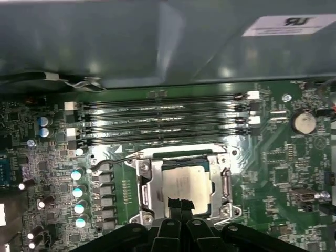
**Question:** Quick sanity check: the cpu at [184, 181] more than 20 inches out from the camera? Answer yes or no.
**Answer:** No

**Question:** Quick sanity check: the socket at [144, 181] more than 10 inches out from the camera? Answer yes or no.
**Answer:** No

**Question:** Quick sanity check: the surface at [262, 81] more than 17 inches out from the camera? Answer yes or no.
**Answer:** No

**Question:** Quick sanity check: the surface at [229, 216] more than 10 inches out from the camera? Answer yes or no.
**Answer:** No

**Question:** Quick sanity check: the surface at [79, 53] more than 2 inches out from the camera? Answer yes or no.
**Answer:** Yes

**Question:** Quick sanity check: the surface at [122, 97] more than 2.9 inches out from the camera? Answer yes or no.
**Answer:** Yes

